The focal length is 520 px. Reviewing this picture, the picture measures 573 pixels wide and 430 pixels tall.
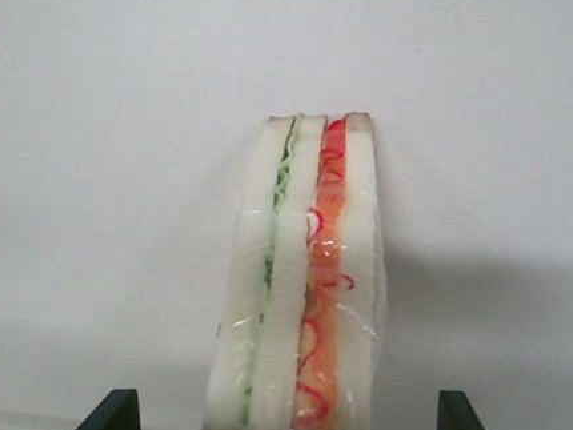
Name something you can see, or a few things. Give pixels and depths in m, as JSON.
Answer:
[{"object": "sandwich", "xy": [301, 293], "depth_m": 0.165}]

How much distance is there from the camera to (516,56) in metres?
0.219

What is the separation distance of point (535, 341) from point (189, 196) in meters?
0.176

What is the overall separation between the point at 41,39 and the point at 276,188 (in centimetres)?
13.2

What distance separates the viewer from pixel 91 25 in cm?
23.8

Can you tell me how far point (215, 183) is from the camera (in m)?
0.241

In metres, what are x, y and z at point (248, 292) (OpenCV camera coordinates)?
(-0.012, 0.025, 0.168)

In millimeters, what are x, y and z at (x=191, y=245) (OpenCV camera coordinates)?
(-44, 15, 246)

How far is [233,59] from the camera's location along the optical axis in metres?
0.233

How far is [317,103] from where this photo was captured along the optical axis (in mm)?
231

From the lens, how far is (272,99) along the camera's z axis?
0.765ft

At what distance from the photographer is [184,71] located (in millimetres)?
236

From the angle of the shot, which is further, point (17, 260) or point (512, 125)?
point (17, 260)

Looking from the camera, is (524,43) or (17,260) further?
(17,260)

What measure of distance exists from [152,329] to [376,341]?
0.426 feet

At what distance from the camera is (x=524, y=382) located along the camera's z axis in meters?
0.237

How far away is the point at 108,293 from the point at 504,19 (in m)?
0.219

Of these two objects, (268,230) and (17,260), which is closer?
(268,230)
